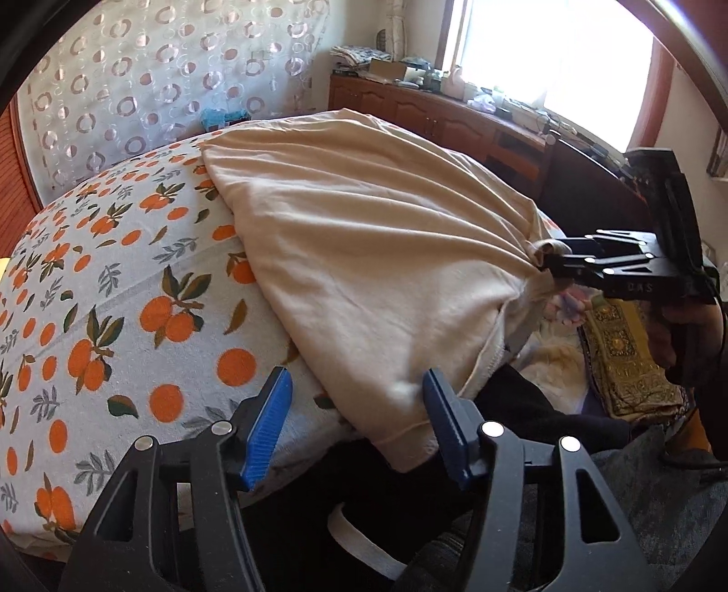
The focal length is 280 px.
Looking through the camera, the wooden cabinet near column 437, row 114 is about 1.232 m away.
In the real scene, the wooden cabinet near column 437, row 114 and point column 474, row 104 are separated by 0.221 m, point to point.
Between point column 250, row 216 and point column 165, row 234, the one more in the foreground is point column 250, row 216.
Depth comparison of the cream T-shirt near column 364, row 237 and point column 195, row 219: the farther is point column 195, row 219.
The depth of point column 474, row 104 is 1.100 m.
